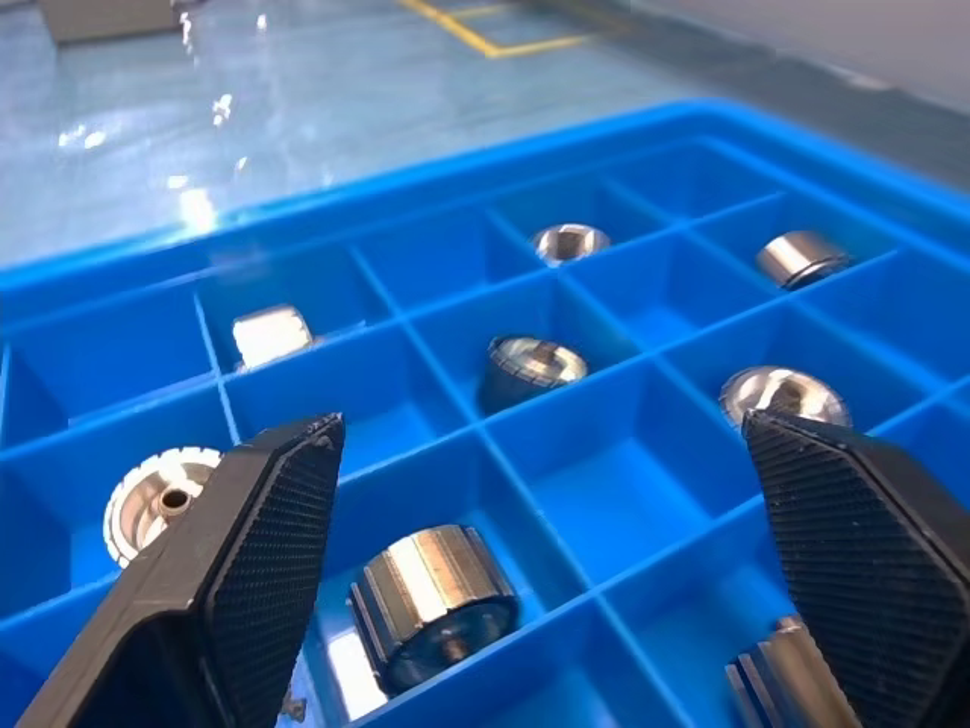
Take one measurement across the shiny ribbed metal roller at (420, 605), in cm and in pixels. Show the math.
True size ≈ 3.5 cm
Edges: (361, 639), (496, 562)
Size in pixels = √((496 - 361)² + (639 - 562)²) = 155 px
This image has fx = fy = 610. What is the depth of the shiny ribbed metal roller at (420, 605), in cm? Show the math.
Distance from the camera = focal length · true size / size in pixels = 610 · 3.5 / 155 = 13.8 cm
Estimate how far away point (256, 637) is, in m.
0.067
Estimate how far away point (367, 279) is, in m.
0.212
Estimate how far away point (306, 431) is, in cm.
8.9
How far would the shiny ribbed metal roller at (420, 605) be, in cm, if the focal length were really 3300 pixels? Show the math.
Distance from the camera = focal length · true size / size in pixels = 3300 · 3.5 / 155 = 74.5 cm
